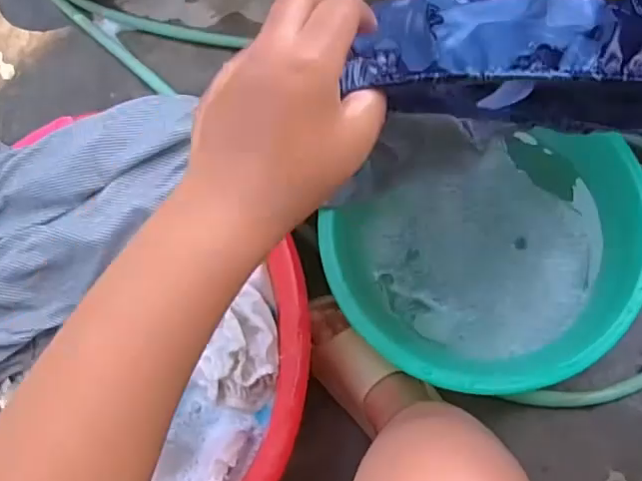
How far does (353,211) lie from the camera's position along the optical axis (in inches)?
26.94

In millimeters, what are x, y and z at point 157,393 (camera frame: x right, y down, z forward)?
(-69, 61, 242)

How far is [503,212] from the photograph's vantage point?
715 millimetres

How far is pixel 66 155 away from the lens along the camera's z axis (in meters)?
0.690

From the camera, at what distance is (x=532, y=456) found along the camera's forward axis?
2.254 ft

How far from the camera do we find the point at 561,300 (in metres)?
0.686

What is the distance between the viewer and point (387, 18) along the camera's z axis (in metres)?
0.554

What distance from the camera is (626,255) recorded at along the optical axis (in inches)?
24.97

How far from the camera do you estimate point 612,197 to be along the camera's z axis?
2.151 ft

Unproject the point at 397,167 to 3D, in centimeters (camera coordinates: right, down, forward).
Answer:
(9.2, -8.9, 74.1)

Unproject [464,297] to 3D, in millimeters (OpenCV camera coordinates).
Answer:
(168, 66, 705)

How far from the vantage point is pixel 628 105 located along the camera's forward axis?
1.037ft
